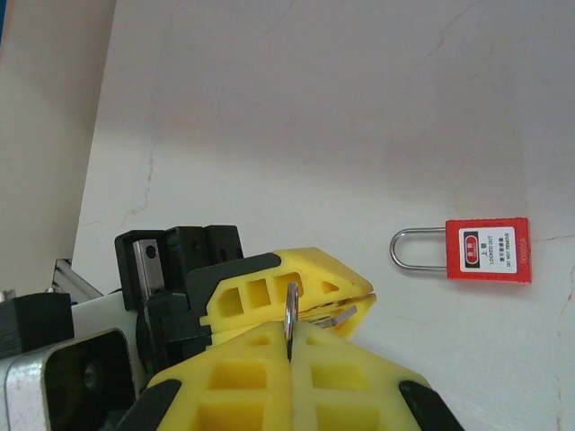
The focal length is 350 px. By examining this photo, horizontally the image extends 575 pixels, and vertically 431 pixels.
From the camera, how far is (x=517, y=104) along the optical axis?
0.23m

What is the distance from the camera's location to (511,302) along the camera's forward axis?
22.0 centimetres

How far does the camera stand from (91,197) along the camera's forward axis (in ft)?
1.92

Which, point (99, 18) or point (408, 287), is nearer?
point (408, 287)

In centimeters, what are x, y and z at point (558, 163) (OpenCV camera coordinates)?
(16.4, -3.1, 21.0)

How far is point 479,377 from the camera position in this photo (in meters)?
0.23

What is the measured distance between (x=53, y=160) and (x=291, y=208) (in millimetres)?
498

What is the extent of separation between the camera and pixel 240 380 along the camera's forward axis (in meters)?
0.07

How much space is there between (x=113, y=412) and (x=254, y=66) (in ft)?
1.13

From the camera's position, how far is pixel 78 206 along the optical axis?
650 millimetres

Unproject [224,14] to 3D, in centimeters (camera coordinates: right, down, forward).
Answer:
(-7.2, -23.5, 41.0)

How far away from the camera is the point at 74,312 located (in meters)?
0.12

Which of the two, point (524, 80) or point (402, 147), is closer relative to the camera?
point (524, 80)

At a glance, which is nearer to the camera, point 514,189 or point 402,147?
point 514,189

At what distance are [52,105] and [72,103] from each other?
1.22 inches

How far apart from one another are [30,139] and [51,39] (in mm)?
166

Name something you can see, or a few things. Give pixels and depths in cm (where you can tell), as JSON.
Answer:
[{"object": "red padlock", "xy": [485, 250], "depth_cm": 21.3}, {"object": "key ring", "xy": [291, 309]}]

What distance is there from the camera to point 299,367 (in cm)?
6.8
